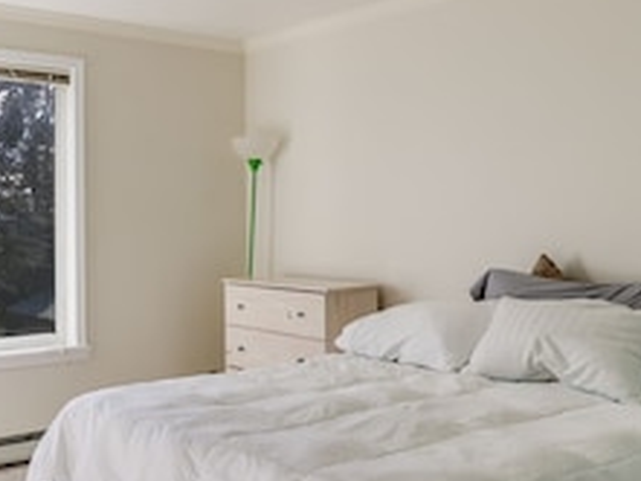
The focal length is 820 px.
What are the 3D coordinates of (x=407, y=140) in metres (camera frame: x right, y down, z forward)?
(0.38, -0.49, 4.16)

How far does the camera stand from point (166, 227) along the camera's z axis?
4.50 meters

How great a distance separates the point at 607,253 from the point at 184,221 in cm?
216

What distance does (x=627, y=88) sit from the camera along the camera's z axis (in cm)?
348

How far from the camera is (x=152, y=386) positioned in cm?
273

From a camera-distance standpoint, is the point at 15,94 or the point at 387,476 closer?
the point at 387,476

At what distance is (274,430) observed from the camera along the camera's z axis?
7.54ft

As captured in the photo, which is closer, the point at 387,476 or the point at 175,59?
the point at 387,476

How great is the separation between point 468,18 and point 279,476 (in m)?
2.60

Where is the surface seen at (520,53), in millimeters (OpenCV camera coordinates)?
(802, -797, 3759)

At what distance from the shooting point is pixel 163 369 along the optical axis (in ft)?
14.8

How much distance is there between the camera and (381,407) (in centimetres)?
263

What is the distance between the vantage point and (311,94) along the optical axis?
4.57 m

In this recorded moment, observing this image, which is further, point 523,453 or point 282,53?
point 282,53

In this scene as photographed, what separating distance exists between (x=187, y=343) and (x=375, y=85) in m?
1.75

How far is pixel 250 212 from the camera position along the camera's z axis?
4.87 metres

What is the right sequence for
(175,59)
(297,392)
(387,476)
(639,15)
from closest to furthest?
(387,476), (297,392), (639,15), (175,59)

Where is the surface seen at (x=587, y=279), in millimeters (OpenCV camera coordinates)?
(1015, 158, 3582)

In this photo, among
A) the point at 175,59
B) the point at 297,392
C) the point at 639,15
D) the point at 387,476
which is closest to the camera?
the point at 387,476

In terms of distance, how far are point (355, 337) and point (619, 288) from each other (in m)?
0.97

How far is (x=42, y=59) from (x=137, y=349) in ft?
5.35

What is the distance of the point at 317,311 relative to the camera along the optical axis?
3952 millimetres

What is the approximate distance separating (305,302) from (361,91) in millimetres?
1147
